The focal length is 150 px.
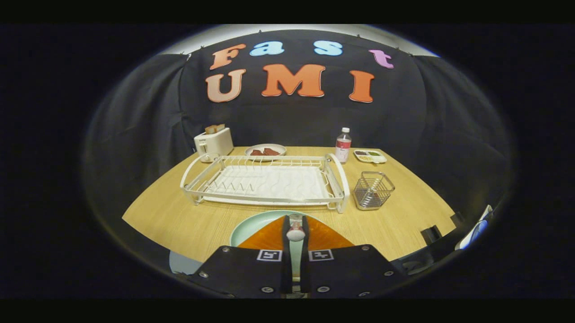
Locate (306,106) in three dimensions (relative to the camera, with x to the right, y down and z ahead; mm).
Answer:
(87, -405, 783)

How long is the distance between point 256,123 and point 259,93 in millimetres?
216

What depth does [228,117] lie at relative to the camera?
830 millimetres

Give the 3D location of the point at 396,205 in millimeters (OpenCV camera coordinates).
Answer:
(322, 134, 351)

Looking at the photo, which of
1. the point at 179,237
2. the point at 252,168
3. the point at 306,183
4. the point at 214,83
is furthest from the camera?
the point at 214,83

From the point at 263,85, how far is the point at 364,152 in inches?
28.76

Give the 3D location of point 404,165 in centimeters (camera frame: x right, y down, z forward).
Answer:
(84.4, -1.8, 85.8)

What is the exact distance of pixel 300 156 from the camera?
1.832ft

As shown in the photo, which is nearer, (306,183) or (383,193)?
(383,193)

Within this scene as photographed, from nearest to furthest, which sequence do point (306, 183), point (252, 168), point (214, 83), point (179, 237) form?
point (179, 237) → point (306, 183) → point (252, 168) → point (214, 83)

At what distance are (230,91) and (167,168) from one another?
2.560 feet

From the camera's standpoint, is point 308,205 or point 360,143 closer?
point 308,205

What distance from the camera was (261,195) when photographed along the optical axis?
41.3 centimetres

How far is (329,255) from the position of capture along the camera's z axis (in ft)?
0.222

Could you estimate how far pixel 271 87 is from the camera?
0.731 meters

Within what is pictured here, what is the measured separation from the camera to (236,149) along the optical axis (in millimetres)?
799

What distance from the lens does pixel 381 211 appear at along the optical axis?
33.5 centimetres

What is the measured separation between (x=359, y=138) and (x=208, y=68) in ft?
3.786

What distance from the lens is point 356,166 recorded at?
62.2 centimetres

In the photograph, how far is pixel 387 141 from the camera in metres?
0.838

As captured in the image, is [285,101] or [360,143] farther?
[360,143]

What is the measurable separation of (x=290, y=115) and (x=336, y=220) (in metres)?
0.708

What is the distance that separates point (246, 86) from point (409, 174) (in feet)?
3.422
